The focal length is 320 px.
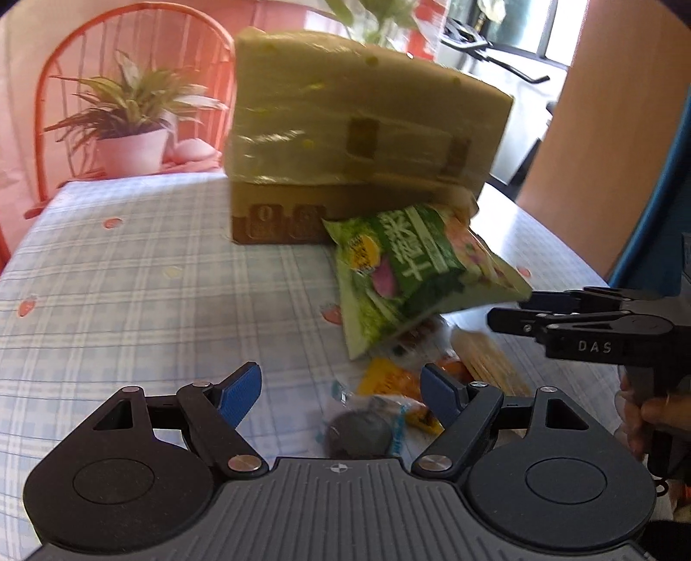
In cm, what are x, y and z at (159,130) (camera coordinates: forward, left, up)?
(47.1, 32.7, 29.3)

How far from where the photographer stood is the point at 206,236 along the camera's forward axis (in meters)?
0.341

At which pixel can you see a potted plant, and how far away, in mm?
(130, 147), 452 mm

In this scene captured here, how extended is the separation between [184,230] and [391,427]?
306 mm

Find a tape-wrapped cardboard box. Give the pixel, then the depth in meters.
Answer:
[359, 143], 0.281 meters

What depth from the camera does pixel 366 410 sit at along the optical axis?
0.202m

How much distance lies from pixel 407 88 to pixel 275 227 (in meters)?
0.194

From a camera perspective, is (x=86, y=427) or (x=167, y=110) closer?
(x=86, y=427)

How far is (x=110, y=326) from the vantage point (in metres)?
0.226

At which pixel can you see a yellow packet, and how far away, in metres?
(389, 380), 0.237 metres

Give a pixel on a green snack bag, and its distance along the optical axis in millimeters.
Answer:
(415, 268), 245 millimeters

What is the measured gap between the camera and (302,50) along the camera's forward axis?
0.686 feet

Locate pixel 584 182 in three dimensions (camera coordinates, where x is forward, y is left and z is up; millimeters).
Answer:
(496, -510, 225)

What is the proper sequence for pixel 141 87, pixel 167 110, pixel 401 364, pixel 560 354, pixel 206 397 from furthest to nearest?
1. pixel 167 110
2. pixel 141 87
3. pixel 401 364
4. pixel 560 354
5. pixel 206 397

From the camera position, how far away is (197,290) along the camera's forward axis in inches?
10.97

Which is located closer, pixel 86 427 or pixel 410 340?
pixel 86 427

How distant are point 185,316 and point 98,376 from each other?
0.307ft

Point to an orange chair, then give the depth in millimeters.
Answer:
(130, 52), 337 millimeters

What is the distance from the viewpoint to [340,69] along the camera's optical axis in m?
0.227

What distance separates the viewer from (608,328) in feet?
0.419

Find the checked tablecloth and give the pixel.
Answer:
(130, 281)

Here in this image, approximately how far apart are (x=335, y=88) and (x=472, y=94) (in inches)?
5.66

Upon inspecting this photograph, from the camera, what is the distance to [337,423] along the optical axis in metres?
0.195
